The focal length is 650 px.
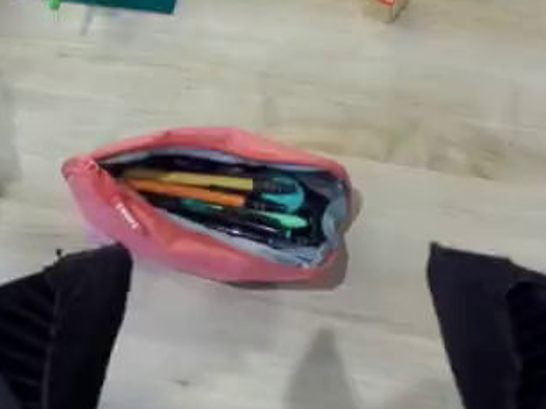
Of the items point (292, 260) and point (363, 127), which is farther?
point (363, 127)

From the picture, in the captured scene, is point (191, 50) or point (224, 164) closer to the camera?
point (224, 164)

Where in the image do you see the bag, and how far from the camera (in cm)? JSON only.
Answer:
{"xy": [210, 203], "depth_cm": 52.1}

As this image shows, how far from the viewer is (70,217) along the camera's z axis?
1.876ft

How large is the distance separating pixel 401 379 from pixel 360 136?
0.204 meters

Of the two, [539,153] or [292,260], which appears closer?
[292,260]

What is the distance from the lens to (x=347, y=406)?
1.638ft

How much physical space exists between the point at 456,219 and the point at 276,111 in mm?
180

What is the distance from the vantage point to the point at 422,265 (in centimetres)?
52.2

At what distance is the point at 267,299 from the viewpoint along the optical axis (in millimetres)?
530

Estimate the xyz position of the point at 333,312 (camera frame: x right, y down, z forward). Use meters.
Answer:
(0.049, 0.086, 0.521)

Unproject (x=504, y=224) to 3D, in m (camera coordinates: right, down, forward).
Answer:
(0.186, 0.017, 0.522)

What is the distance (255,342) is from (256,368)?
2.1 cm

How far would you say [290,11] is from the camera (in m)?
0.601

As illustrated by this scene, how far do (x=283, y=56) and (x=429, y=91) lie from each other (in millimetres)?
133

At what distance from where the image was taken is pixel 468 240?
0.522 meters

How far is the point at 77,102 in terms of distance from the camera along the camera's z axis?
1.977ft

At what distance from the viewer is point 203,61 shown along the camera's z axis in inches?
23.55
